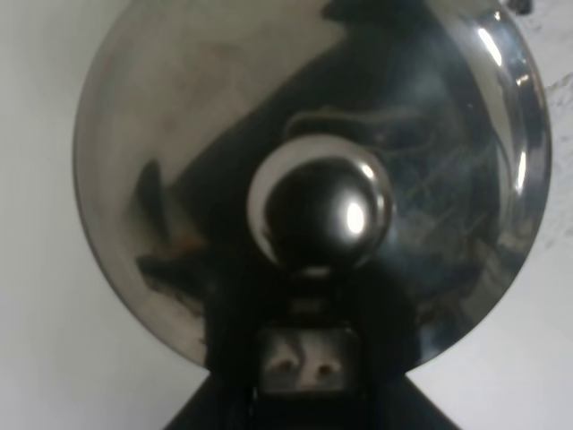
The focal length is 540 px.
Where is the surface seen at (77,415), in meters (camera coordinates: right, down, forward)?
(-0.089, 0.083, 0.230)

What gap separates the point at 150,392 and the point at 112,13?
15.5 cm

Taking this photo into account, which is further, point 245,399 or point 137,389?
point 137,389

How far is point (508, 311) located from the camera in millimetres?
220

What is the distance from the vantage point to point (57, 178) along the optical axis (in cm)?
22.5

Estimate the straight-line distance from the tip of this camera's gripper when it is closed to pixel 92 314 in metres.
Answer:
0.135

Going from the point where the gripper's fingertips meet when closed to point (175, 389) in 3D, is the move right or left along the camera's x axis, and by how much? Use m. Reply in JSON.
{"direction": "left", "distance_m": 0.051}

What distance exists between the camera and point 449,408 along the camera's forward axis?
0.735 feet

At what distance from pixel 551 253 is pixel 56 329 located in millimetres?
204

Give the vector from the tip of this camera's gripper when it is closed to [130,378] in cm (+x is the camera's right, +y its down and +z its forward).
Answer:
(-7.0, 3.7, 10.4)

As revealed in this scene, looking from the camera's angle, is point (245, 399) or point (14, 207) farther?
point (14, 207)

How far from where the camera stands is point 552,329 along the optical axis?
0.721 feet

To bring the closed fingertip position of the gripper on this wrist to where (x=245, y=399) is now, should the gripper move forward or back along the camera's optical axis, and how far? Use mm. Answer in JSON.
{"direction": "back", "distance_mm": 34}

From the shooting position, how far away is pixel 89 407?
0.754ft

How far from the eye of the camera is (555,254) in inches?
8.57

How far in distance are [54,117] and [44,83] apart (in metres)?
0.014

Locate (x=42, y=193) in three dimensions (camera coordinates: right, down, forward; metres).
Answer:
(-0.102, -0.010, 0.225)

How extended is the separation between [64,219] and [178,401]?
8.9 centimetres

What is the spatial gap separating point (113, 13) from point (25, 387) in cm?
15.8

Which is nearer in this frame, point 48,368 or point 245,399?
point 245,399

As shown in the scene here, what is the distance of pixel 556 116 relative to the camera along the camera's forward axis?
212 mm

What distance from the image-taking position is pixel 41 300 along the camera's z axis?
0.748 feet

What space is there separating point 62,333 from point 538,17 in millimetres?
228

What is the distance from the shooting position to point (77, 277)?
227mm

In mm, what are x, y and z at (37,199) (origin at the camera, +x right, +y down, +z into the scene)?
(-104, -8, 226)
